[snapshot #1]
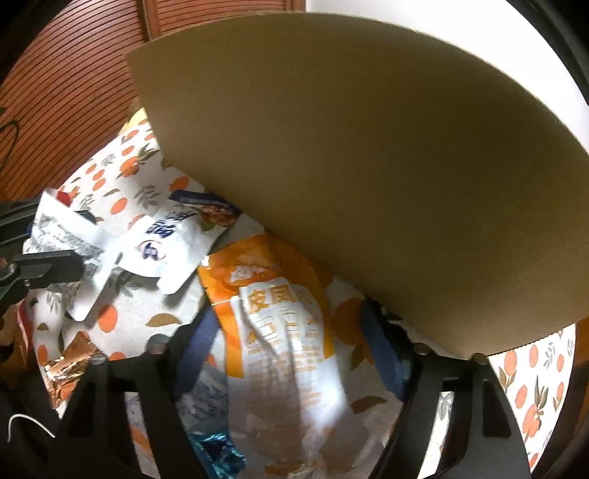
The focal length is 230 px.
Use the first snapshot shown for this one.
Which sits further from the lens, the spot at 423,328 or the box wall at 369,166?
The spot at 423,328.
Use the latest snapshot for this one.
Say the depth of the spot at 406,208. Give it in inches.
2.5in.
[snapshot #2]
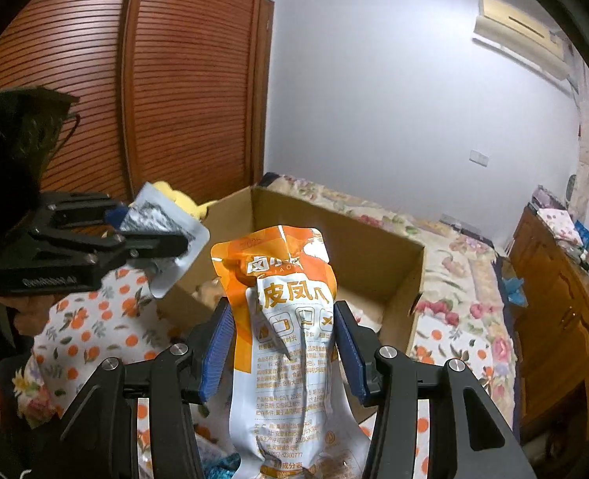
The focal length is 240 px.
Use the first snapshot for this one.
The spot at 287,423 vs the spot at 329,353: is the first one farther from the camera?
No.
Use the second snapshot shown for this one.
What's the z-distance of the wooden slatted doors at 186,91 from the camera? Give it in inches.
30.7in.
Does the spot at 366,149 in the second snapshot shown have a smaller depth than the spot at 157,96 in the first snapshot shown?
No.
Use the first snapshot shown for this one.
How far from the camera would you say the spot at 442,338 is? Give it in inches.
3.9in.
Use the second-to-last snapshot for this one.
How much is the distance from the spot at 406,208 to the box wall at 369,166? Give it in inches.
0.7in.
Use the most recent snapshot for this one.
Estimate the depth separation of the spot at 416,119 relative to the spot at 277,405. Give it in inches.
58.8in.
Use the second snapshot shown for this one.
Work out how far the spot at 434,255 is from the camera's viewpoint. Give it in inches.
40.7in.
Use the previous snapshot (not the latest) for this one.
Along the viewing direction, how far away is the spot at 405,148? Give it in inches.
1.9in.
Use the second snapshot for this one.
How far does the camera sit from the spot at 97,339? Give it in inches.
9.6in.
